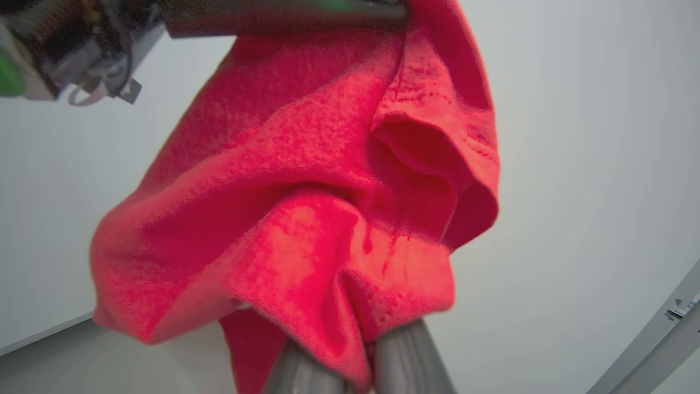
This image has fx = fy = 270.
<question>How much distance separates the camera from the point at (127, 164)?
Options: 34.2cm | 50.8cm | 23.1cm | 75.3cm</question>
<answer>50.8cm</answer>
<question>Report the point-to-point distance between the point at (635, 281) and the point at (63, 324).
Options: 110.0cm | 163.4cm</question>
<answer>110.0cm</answer>
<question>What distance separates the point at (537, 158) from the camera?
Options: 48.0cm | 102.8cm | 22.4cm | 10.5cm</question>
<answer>48.0cm</answer>
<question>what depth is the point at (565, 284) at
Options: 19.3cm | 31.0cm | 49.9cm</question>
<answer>49.9cm</answer>
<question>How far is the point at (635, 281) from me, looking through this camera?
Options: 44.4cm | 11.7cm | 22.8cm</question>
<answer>44.4cm</answer>
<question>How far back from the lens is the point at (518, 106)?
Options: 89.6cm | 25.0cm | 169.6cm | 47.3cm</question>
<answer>47.3cm</answer>
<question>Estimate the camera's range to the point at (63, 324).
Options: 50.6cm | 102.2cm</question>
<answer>50.6cm</answer>
